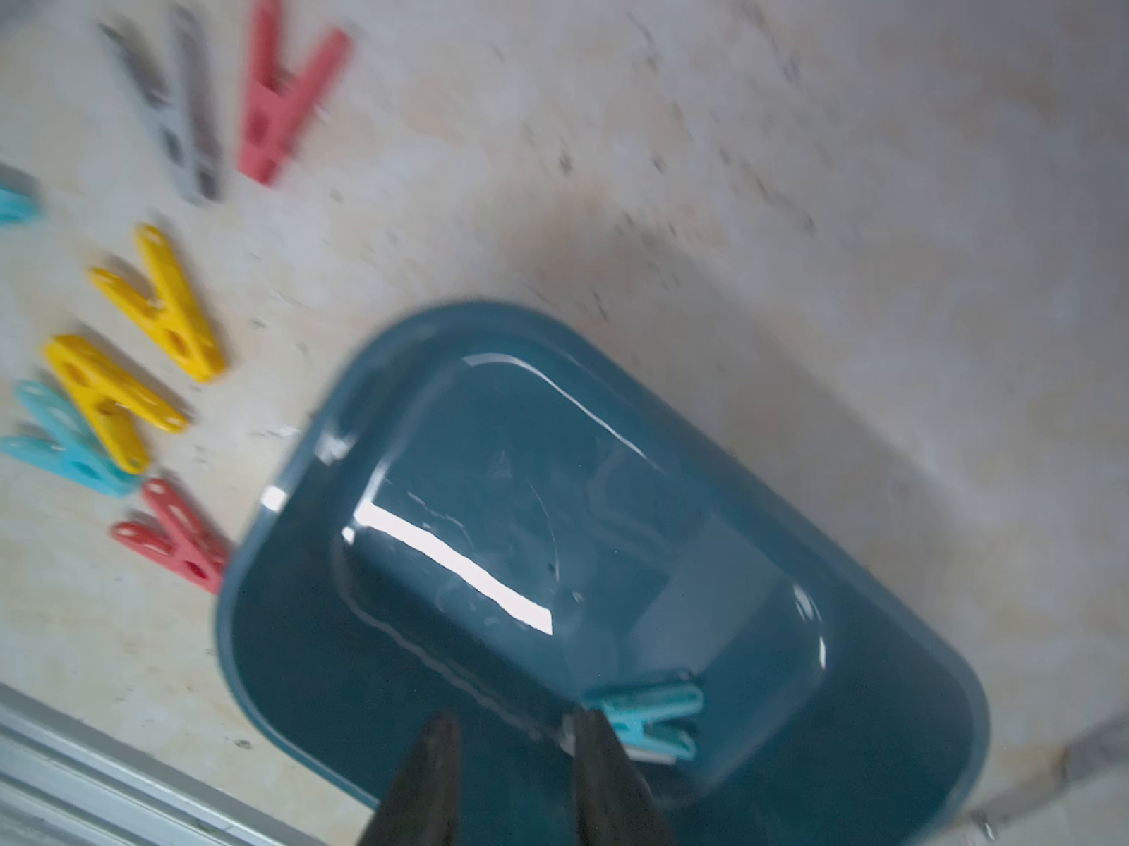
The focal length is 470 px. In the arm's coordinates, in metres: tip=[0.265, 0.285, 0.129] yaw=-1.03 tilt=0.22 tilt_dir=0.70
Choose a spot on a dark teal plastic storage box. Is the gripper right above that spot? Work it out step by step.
Dark teal plastic storage box: at (512, 469)
Spot straight below the gripper: (532, 498)
Error right in the picture ~ -0.008 m
Error up in the picture ~ 0.012 m
Picture right, in the arm's axes = (cos(yaw), sin(yaw)) = (cos(-1.03), sin(-1.03)) = (0.515, -0.857)
Picture up, in the arm's axes = (-sin(yaw), cos(yaw)) = (0.857, 0.515)
Move = error right * picture right + error up * picture up = -0.008 * (0.515, -0.857) + 0.012 * (0.857, 0.515) = (0.006, 0.013) m
Target = tip + move = (0.265, 0.285) + (0.006, 0.013) = (0.271, 0.298) m
Length of the move = sqrt(0.006**2 + 0.013**2) = 0.014 m
Lined up (within 0.02 m)? 0.014 < 0.02, so yes
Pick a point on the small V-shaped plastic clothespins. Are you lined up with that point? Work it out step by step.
Small V-shaped plastic clothespins: at (178, 333)
Spot straight below the gripper: (532, 498)
Error right in the picture ~ -0.140 m
Error up in the picture ~ 0.064 m
Picture right, in the arm's axes = (cos(yaw), sin(yaw)) = (cos(-1.03), sin(-1.03)) = (0.515, -0.857)
Picture up, in the arm's axes = (-sin(yaw), cos(yaw)) = (0.857, 0.515)
Move = error right * picture right + error up * picture up = -0.140 * (0.515, -0.857) + 0.064 * (0.857, 0.515) = (-0.017, 0.153) m
Target = tip + move = (0.265, 0.285) + (-0.017, 0.153) = (0.248, 0.438) m
Length of the move = sqrt((-0.017)**2 + 0.153**2) = 0.154 m
Lined up (within 0.02 m)? 0.154 >= 0.02, so no
